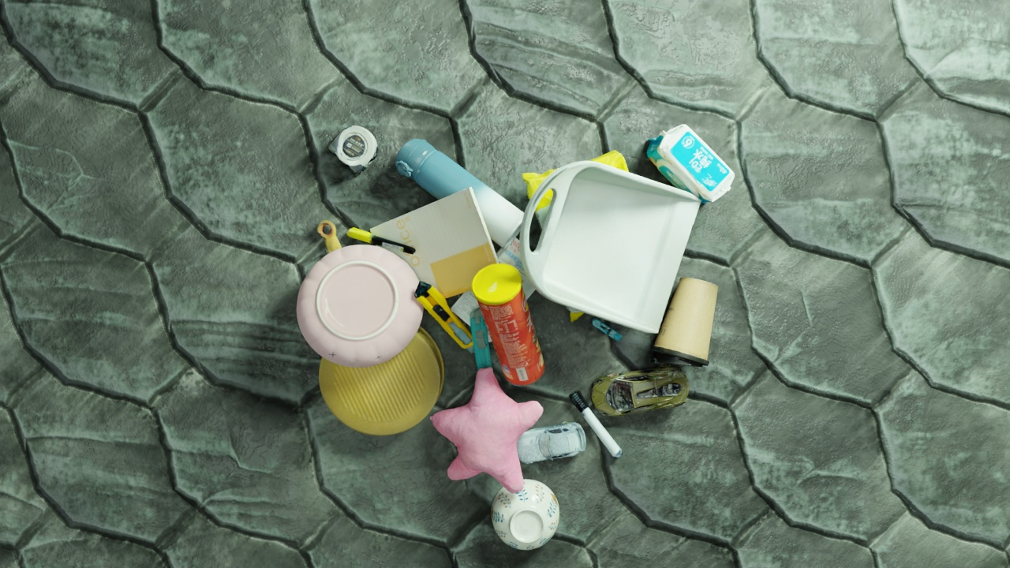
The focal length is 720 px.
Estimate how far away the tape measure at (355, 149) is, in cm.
113.2
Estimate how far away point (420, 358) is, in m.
1.108
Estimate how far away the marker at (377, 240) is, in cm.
113.0
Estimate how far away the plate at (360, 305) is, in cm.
109.0
